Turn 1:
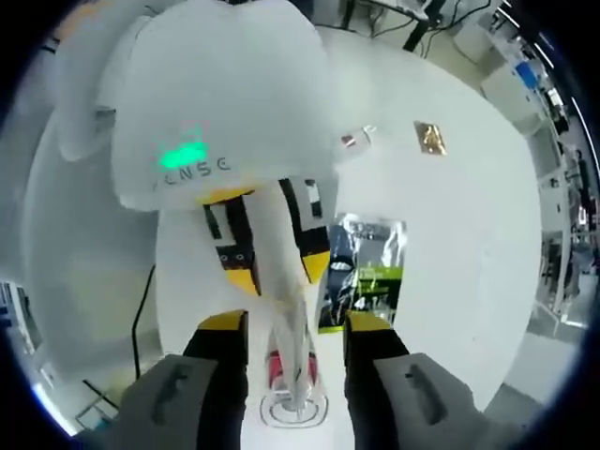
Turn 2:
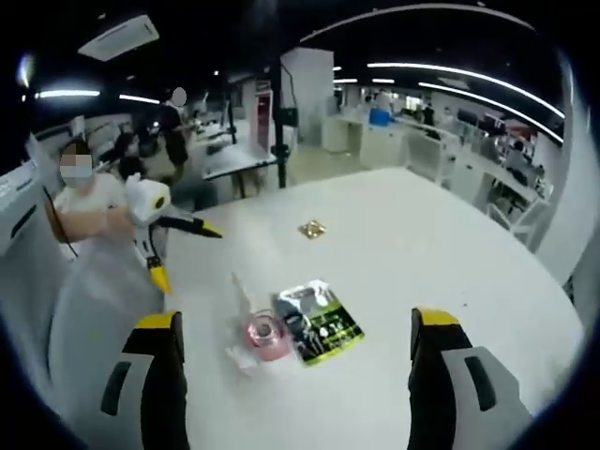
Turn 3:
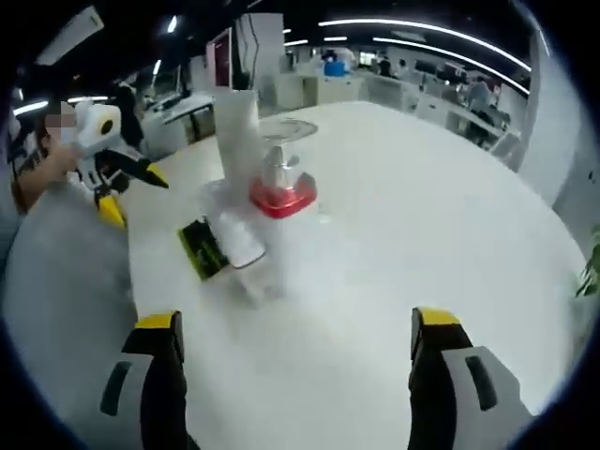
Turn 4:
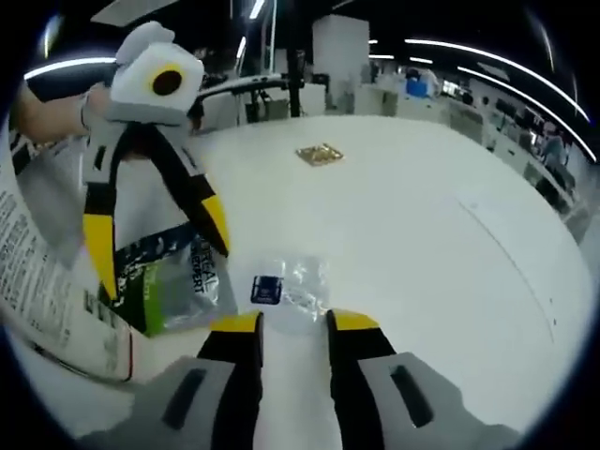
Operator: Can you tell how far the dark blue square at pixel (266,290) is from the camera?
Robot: 13.8 cm
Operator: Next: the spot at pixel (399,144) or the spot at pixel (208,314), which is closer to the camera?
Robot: the spot at pixel (208,314)
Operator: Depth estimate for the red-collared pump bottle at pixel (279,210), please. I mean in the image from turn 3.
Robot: 11.8 cm
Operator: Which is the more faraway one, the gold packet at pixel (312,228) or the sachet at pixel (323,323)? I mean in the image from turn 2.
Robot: the gold packet
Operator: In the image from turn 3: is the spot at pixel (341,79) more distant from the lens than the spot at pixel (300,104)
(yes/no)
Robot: no
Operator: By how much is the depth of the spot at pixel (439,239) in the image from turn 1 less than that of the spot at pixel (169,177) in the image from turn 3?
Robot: 15.7 cm
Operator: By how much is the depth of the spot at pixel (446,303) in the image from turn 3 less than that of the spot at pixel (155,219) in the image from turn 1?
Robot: 5.9 cm
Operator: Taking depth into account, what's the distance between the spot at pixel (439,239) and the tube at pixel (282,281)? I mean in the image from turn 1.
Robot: 25.0 cm
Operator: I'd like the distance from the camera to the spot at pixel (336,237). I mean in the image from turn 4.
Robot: 17.5 cm
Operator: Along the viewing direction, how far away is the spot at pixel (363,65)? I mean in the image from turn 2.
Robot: 344.7 cm
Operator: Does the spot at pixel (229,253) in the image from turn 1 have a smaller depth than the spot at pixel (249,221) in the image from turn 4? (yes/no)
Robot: yes
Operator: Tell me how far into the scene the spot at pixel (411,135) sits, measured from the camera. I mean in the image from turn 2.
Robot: 158.8 cm
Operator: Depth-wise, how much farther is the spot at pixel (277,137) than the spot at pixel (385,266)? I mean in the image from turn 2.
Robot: 35.0 cm
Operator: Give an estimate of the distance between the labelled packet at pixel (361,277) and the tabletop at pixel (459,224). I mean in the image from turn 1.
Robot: 21.7 cm
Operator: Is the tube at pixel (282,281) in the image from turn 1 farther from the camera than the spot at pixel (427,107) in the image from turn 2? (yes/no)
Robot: no
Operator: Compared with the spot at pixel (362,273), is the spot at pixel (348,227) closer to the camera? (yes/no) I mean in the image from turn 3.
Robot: no
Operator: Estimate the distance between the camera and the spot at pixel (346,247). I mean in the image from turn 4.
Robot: 16.6 cm
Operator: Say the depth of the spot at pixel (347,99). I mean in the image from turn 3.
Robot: 220.7 cm
